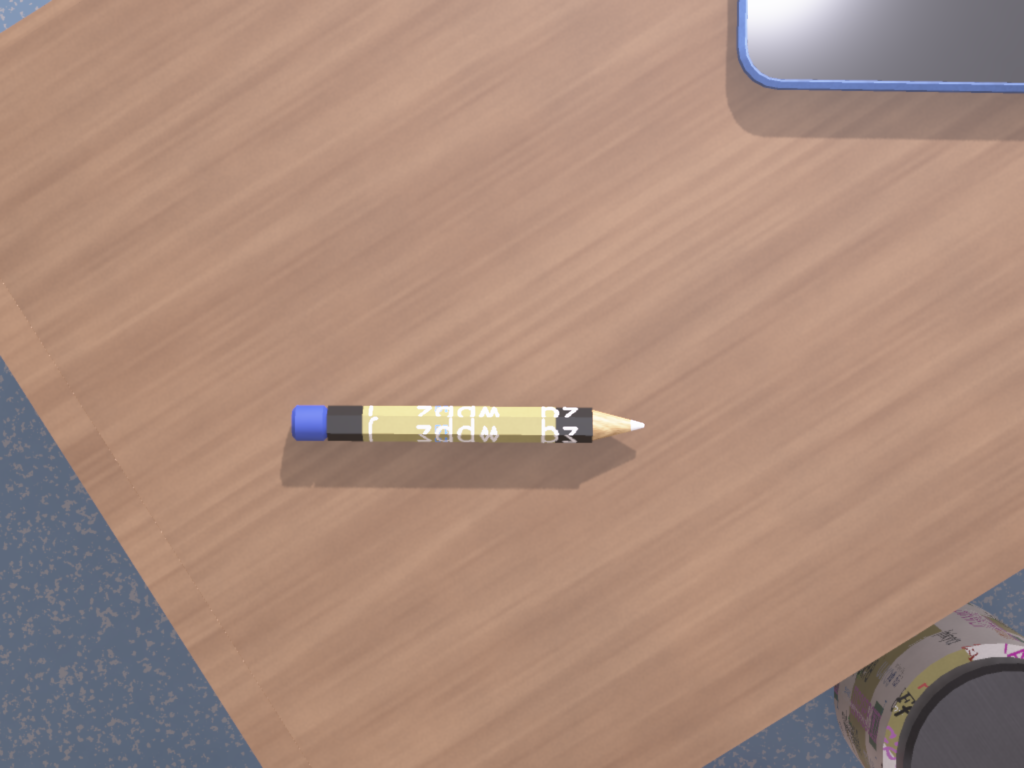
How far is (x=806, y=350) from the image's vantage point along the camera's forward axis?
55.2cm

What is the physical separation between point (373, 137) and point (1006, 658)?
9.59 inches

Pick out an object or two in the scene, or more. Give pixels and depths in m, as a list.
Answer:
- pencil [455,424]: 0.544 m

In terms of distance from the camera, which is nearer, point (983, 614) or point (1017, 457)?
point (1017, 457)

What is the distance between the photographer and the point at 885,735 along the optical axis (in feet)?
2.128

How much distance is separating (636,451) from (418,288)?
2.69 inches

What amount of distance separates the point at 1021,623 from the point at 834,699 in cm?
7.0

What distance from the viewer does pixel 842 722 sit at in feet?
2.408

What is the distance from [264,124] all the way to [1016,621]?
0.343 metres

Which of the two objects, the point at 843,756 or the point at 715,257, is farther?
the point at 843,756

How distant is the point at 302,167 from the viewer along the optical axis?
55.0cm

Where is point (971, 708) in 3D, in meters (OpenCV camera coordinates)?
(0.131, 0.093, 0.628)

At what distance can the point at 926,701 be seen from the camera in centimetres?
63.2

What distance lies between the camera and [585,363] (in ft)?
1.811

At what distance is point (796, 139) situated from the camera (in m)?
0.549

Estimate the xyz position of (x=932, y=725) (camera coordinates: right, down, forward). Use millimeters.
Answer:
(120, 98, 628)

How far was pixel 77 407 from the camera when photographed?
0.552 m
